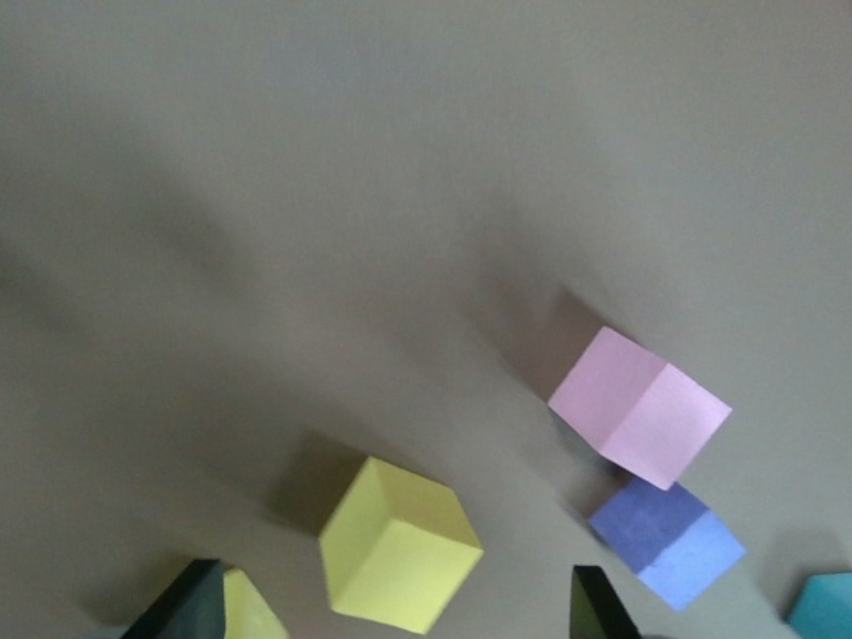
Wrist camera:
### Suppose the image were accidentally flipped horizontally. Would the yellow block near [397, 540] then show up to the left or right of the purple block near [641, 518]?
Right.

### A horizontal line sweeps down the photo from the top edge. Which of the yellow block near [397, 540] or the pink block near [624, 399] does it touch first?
The pink block.

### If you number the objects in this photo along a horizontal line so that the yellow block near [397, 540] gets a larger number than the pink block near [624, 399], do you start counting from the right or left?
Right.

